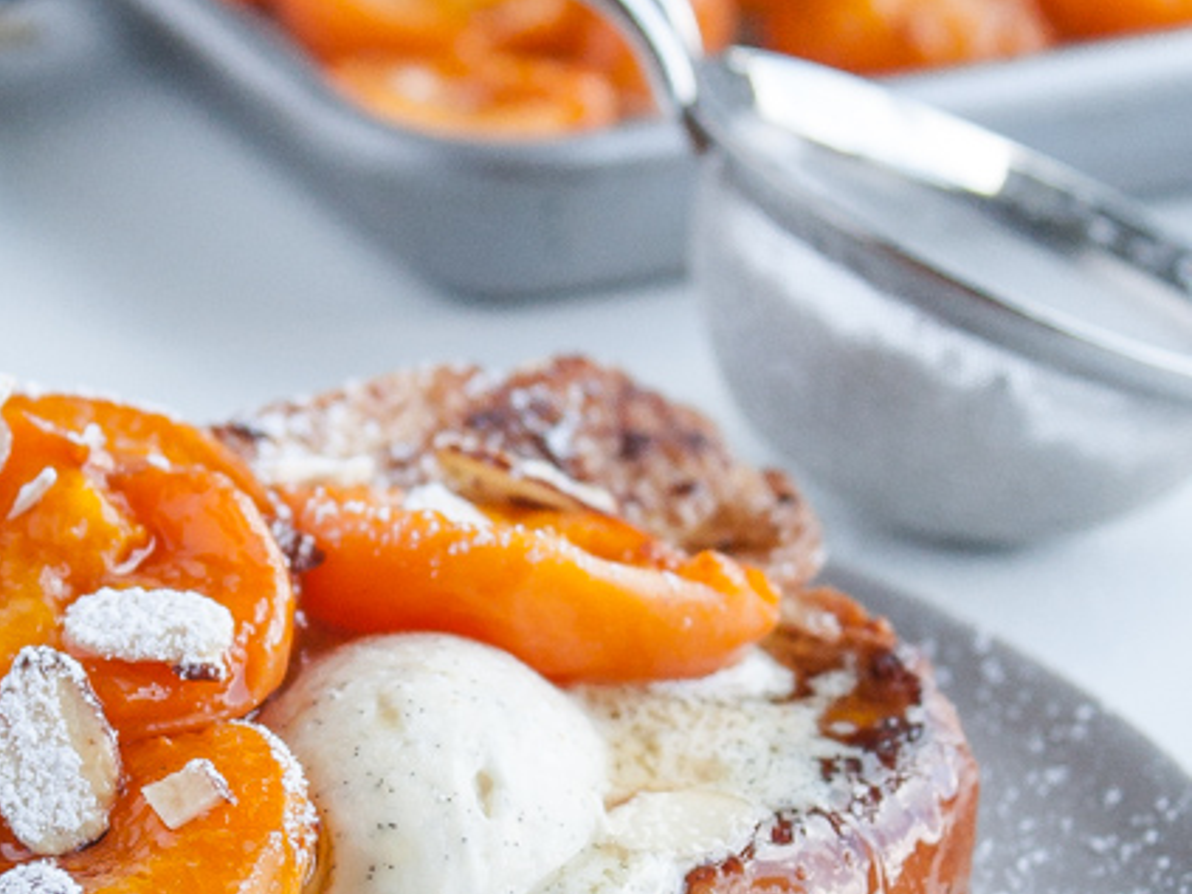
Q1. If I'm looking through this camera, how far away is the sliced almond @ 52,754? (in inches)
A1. About 14.2 inches from the camera.

